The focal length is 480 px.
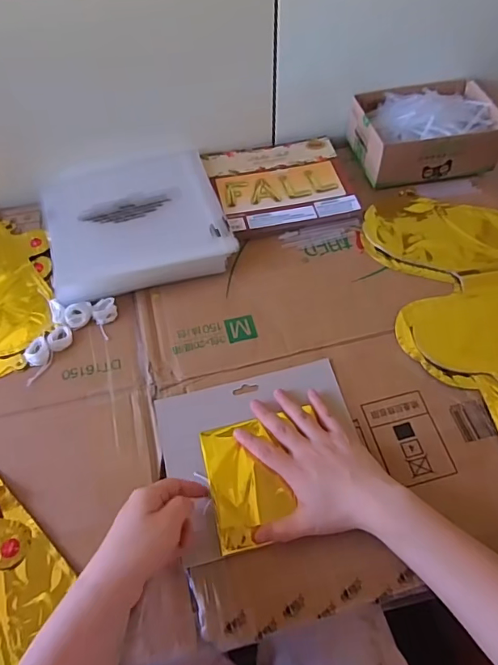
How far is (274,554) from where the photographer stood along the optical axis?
43.2cm

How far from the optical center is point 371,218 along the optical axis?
0.654 meters

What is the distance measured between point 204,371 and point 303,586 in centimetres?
23.1

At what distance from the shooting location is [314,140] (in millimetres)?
723

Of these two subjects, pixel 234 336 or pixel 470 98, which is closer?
pixel 234 336

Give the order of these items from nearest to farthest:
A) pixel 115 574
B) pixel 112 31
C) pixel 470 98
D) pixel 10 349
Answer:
1. pixel 115 574
2. pixel 10 349
3. pixel 112 31
4. pixel 470 98

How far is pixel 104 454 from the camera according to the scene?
0.481 meters

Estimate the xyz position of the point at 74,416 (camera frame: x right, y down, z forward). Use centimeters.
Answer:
(-18.2, 8.7, 50.2)

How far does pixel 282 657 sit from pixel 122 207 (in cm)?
57.4

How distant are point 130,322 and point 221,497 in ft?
0.774

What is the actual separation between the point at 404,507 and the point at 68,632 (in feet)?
0.897

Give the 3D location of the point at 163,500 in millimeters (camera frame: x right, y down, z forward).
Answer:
(-71, 139, 399)

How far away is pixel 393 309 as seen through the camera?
56.8 cm

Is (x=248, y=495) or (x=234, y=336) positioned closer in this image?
(x=248, y=495)

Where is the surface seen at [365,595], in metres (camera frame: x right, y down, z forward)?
(0.102, 0.228, 0.418)

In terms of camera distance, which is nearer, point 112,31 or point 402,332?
point 402,332

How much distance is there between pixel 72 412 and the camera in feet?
1.656

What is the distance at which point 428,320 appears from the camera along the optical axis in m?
0.557

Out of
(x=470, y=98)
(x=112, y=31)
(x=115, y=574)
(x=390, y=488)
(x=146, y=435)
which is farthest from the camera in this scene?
(x=470, y=98)

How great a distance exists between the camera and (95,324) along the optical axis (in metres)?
0.569

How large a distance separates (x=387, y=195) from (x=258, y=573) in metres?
0.513

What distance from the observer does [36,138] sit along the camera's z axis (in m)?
0.605

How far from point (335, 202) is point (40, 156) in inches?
15.28
